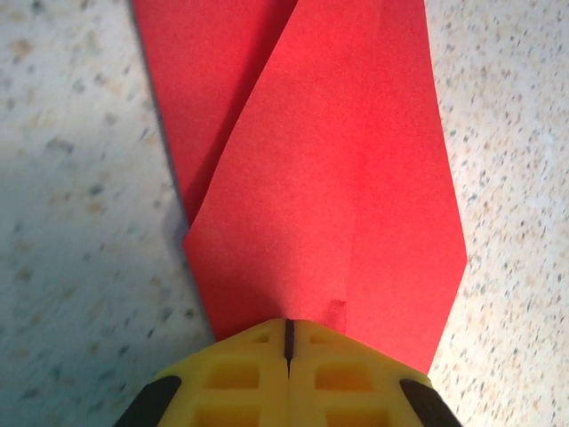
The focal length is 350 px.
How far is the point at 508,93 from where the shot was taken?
14.3 centimetres

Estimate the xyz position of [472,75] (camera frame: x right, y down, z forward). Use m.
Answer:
(0.072, -0.053, 0.131)

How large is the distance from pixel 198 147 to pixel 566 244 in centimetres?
18.7

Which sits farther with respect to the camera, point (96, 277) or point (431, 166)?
point (431, 166)

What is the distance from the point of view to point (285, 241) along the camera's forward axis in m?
0.093

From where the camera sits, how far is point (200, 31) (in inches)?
3.17

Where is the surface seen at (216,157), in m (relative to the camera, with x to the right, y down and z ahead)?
(-0.016, -0.013, 0.084)

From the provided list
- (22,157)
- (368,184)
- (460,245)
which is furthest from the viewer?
(460,245)

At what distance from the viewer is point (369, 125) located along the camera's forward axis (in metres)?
0.105

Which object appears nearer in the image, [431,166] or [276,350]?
[276,350]

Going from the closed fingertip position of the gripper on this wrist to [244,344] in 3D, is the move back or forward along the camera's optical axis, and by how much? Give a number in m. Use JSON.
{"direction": "back", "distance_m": 0.018}

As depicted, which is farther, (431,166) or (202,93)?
(431,166)

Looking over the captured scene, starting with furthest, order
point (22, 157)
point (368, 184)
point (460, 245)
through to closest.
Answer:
point (460, 245) > point (368, 184) > point (22, 157)

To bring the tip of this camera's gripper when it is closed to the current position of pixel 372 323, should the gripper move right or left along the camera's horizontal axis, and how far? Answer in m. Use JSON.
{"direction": "right", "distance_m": 0.027}

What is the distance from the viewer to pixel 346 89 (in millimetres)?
101

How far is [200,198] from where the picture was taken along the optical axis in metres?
0.083

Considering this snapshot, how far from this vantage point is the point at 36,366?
69mm

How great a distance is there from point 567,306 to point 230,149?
190 mm

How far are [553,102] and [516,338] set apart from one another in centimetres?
11.0

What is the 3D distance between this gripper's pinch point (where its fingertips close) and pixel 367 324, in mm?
30

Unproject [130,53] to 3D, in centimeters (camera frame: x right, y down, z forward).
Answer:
(-3.4, -3.5, 7.5)

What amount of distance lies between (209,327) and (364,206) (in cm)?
5.6

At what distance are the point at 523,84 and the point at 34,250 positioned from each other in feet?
0.600

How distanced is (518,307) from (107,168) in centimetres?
17.0

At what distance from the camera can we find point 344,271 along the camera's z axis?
103mm

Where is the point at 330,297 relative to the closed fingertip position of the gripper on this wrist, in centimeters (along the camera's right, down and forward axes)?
(1.2, -1.0, 0.8)

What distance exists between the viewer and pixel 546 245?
16.2cm
